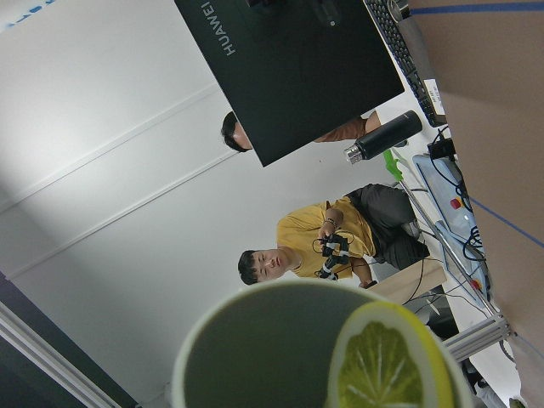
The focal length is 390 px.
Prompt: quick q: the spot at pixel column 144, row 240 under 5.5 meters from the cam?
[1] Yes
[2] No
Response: 1

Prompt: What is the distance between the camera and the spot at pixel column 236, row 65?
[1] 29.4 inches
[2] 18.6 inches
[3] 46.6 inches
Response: 1

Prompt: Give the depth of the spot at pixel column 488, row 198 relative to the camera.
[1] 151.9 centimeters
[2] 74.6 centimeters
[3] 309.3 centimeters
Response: 2

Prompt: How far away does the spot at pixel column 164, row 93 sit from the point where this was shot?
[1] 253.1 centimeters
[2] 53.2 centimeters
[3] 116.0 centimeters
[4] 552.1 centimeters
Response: 1

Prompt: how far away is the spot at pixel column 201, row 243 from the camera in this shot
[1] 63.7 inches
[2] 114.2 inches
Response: 2

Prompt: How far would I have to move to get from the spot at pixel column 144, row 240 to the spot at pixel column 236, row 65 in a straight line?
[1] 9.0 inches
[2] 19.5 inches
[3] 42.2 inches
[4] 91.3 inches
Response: 4

